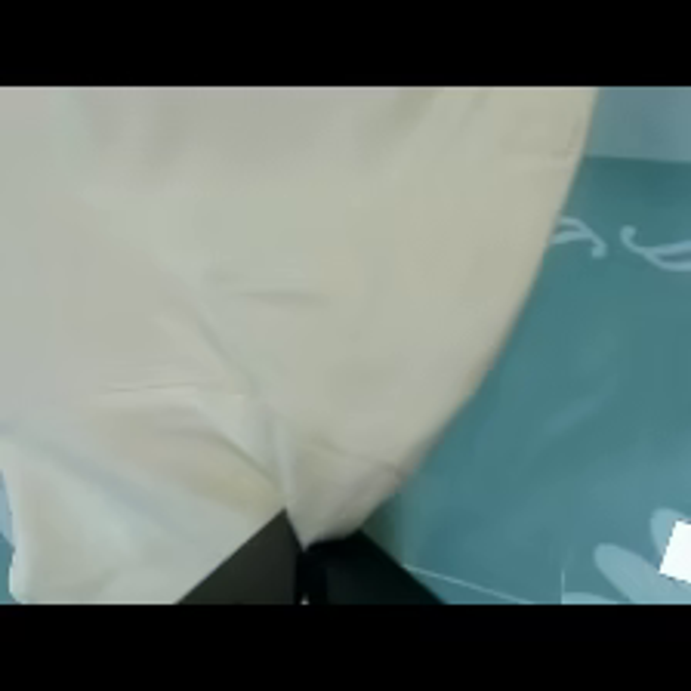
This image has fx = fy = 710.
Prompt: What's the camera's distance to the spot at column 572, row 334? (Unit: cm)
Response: roughly 19.1 cm

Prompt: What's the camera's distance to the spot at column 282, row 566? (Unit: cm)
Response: roughly 14.9 cm

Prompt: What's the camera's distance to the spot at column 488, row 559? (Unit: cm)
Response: roughly 23.6 cm

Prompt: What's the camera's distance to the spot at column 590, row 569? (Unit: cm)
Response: roughly 22.1 cm

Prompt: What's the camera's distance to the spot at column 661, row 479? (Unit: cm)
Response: roughly 19.7 cm

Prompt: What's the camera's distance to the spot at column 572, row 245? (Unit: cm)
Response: roughly 18.1 cm

